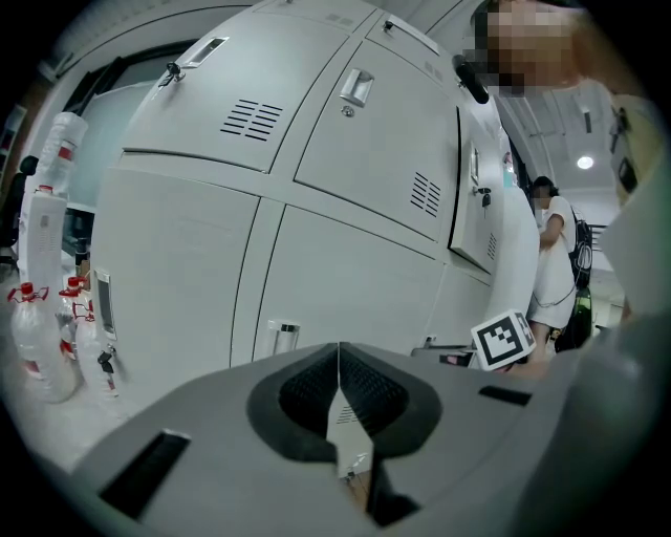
Which one is farther, camera-wise: the point at (460, 246) or the lockers located at (199, 282)? The point at (460, 246).
closest to cam between the point at (244, 168) and the point at (348, 301)? The point at (244, 168).
Does the point at (262, 323) fall at a range of less than 0.3 m from the camera? Yes.
